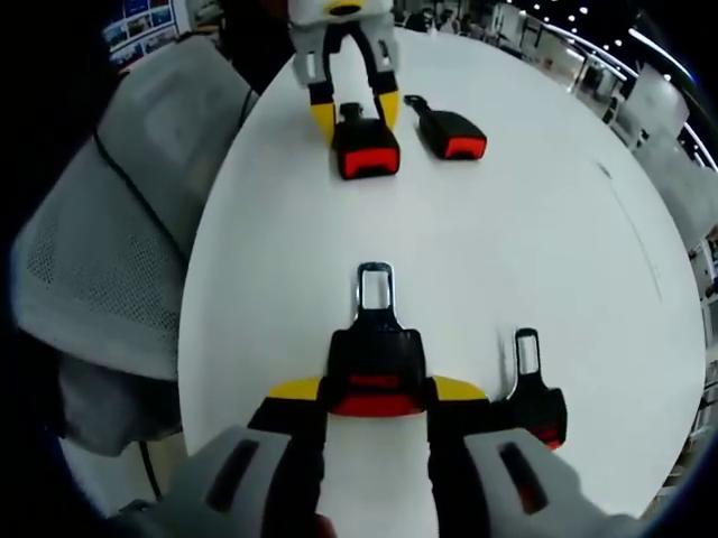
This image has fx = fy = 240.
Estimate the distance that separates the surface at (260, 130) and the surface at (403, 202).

It's about 21.2cm.

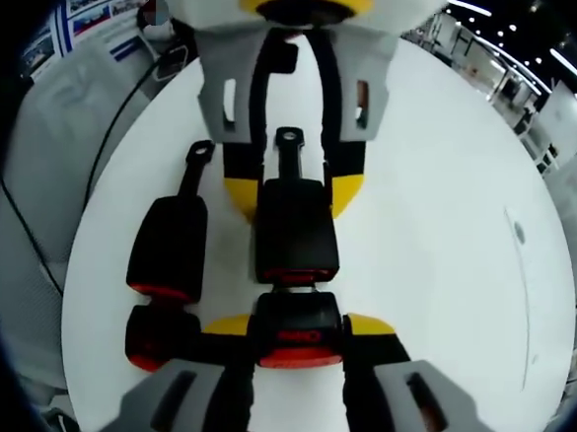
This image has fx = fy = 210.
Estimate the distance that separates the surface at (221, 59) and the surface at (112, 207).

It's about 18.7cm.

